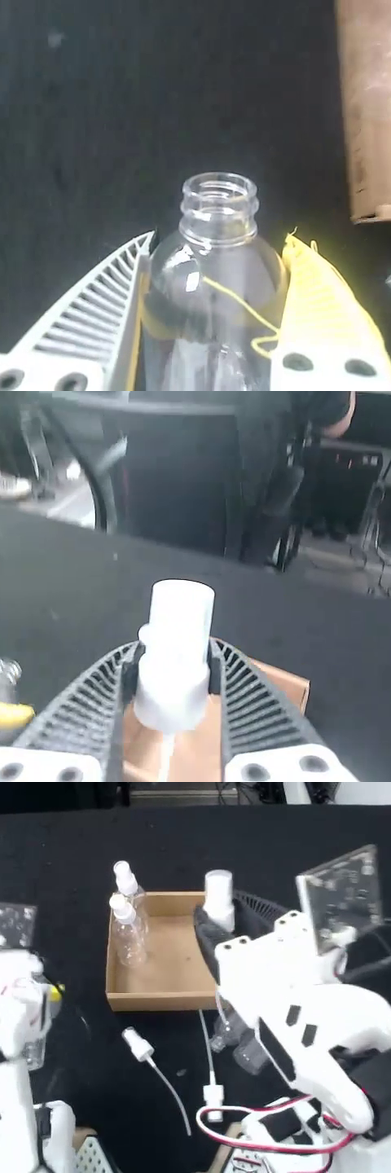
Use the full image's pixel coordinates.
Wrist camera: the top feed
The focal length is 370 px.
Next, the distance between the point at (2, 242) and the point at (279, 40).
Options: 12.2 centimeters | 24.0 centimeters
24.0 centimeters
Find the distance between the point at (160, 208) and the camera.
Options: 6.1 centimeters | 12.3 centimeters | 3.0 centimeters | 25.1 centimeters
25.1 centimeters
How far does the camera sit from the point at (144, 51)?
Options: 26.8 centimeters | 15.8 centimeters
26.8 centimeters
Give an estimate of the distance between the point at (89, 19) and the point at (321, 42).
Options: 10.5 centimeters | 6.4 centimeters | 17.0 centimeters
17.0 centimeters
